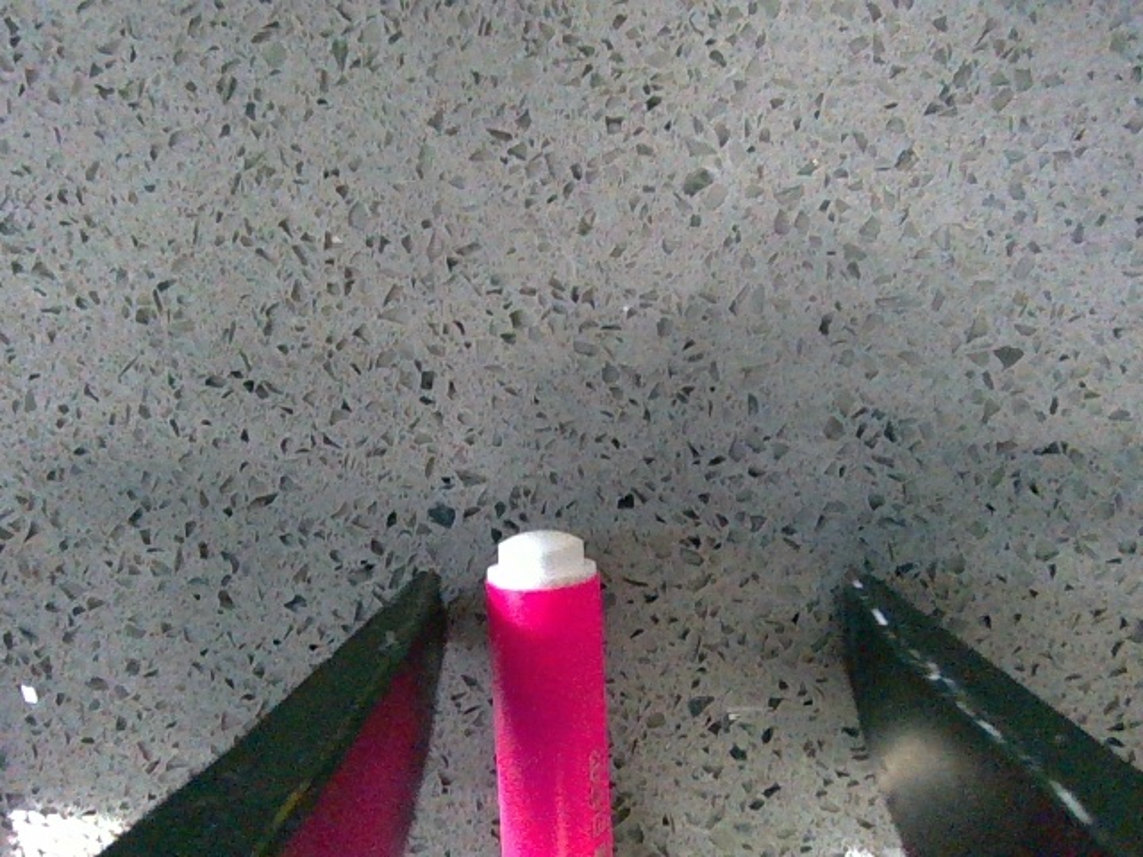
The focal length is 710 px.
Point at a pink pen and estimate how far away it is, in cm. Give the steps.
Position in the image: (545, 606)
Edges: (494, 698), (605, 692)
Span in pixels = sqrt((605 - 494)^2 + (698 - 692)^2) = 111 px
Actual span ≈ 1.4 cm
Distance from the camera = focal length * actual span / span in pixels = 710 * 1.4 / 111 = 9.0 cm
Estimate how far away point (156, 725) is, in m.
0.103
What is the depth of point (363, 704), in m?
0.073
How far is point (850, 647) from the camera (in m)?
0.097
